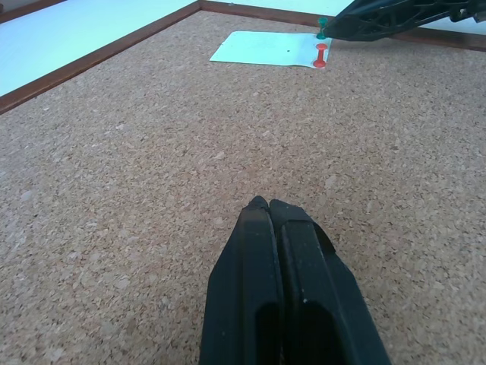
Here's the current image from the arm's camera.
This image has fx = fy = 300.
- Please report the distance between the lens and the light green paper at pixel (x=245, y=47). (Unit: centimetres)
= 21.1
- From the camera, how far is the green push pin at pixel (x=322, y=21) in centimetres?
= 21.1
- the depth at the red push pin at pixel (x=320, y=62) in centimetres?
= 18.6
